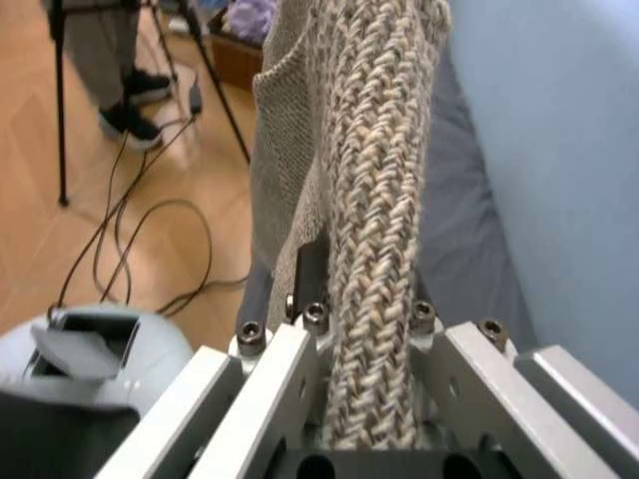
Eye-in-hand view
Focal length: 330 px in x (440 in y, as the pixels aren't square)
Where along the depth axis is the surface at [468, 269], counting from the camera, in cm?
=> 69.9
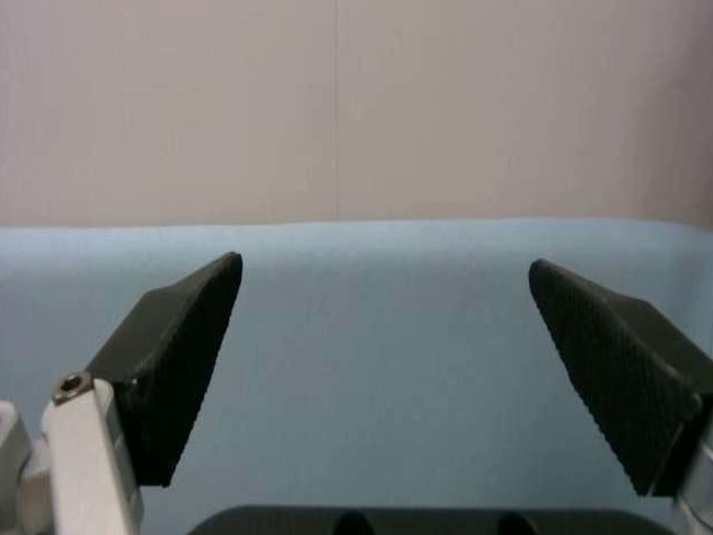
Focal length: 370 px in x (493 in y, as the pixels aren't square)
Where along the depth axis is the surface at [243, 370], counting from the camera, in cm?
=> 54.4
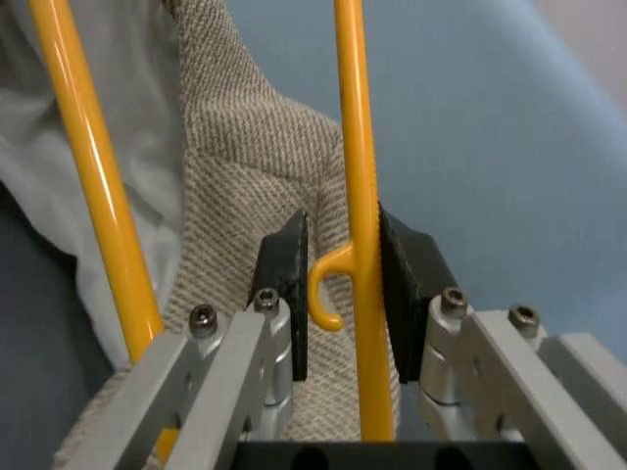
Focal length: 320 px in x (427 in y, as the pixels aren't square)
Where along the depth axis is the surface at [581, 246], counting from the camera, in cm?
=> 48.8
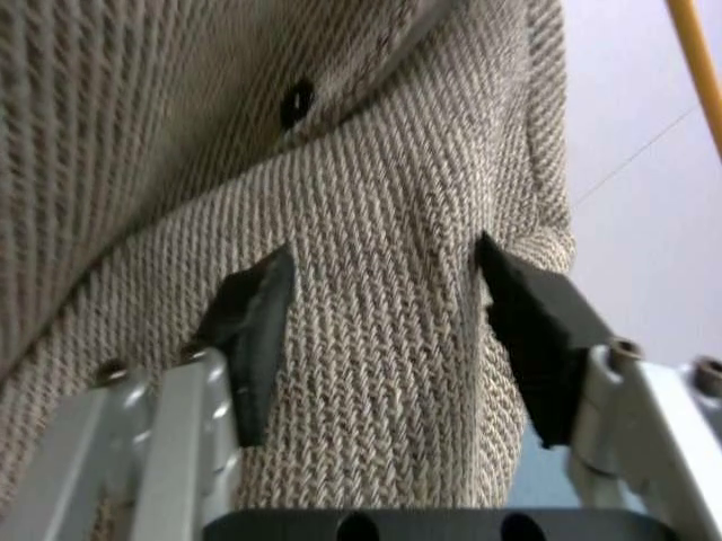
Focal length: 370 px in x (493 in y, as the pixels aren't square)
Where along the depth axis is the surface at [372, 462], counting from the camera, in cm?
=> 12.6
